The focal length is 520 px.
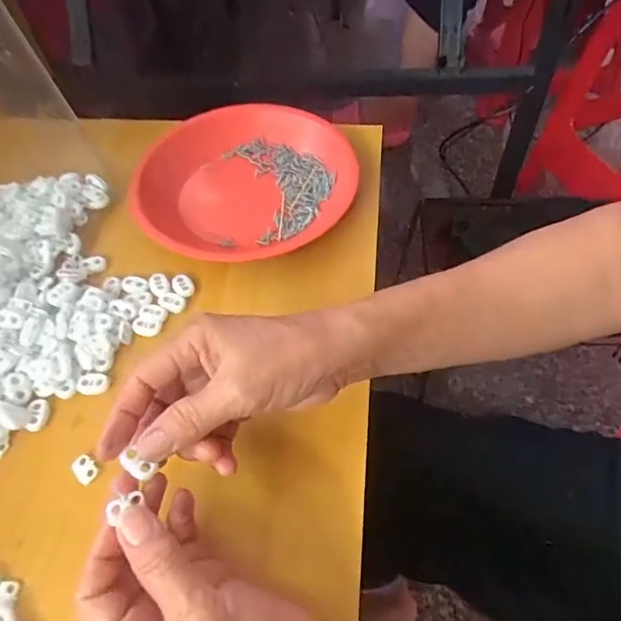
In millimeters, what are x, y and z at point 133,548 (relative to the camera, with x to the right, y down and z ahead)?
(-84, 114, 250)

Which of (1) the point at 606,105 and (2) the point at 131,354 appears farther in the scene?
(1) the point at 606,105

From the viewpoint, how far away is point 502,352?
0.344 meters

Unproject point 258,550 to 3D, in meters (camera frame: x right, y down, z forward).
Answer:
(-0.030, 0.141, 0.307)

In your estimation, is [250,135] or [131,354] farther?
[250,135]

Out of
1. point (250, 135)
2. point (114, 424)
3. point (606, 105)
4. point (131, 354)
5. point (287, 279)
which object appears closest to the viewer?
point (114, 424)

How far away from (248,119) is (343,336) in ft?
1.032

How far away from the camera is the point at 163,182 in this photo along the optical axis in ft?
1.569

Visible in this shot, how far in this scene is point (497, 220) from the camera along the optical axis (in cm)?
68.1

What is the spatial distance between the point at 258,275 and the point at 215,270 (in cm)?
3.7

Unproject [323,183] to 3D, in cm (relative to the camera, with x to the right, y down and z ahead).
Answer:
(1.1, -11.4, 46.9)

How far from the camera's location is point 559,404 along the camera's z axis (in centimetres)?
91.0

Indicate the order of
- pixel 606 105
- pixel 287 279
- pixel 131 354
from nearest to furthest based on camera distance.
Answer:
pixel 131 354 → pixel 287 279 → pixel 606 105

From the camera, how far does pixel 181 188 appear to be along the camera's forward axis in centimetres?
49.0

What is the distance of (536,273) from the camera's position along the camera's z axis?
32.8cm

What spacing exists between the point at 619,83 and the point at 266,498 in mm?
1192

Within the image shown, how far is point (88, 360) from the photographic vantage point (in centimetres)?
37.7

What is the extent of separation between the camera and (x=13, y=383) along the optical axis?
36.4cm

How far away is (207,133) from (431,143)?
0.914 meters

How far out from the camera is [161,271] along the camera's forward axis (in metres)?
0.431

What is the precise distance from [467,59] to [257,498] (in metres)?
1.551

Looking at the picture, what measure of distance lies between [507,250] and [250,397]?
0.625 ft

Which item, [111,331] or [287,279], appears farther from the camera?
[287,279]
